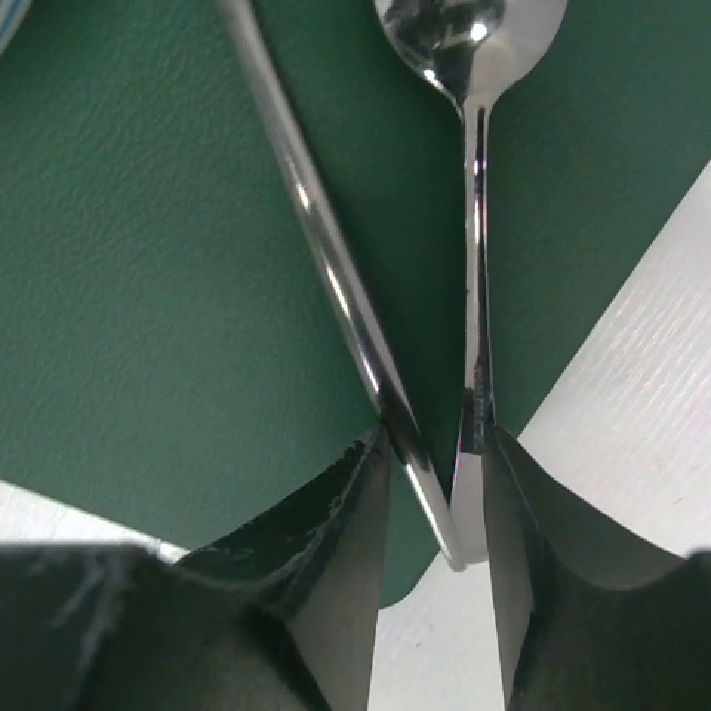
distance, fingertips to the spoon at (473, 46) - 3.2 in
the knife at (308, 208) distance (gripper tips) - 2.3 in
